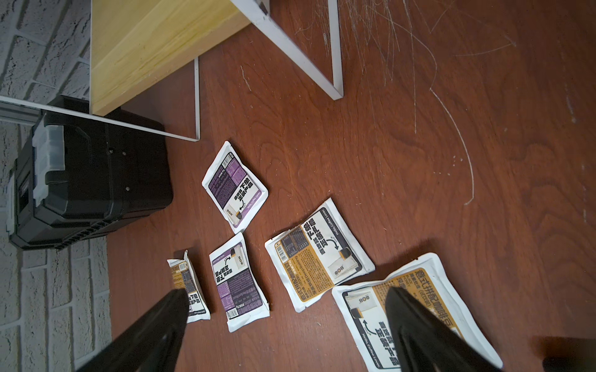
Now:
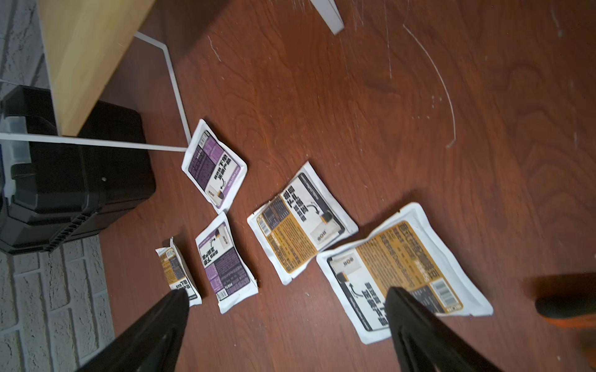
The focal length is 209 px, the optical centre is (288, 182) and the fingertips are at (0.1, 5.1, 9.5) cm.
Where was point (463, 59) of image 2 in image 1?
[484, 127]
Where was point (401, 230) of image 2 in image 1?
[418, 277]
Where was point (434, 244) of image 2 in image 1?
[449, 294]
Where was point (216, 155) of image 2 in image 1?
[238, 177]
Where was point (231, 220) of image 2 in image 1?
[247, 241]
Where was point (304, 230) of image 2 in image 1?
[322, 263]
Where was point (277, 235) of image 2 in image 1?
[294, 263]
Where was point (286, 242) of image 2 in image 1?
[302, 271]
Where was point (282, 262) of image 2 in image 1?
[297, 290]
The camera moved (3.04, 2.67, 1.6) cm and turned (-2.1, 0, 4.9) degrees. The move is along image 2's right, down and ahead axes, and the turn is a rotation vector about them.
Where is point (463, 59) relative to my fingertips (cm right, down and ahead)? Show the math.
Match in image 1: (484, 127)
Lens distortion: small, but non-square pixels can throw off triangulation
Estimated depth ≈ 17.5 cm
Right of the camera ≈ 14.8 cm
Down from the camera ≈ -9.6 cm
Offset = (right, down, depth) - fingertips = (14.8, -9.6, 17.5) - (0.1, 5.1, 9.5) = (14.7, -14.7, 8.0) cm
Between the fingers? no
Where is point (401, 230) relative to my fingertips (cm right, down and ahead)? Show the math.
Match in image 1: (418, 277)
Lens distortion: small, but non-square pixels can throw off triangulation
Estimated depth ≈ 19.4 cm
Right of the camera ≈ 10.6 cm
Down from the camera ≈ 4.2 cm
Offset = (right, down, depth) - fingertips = (10.6, 4.2, 19.4) - (0.1, 5.1, 9.5) = (10.5, -0.9, 9.9) cm
Between the fingers? no
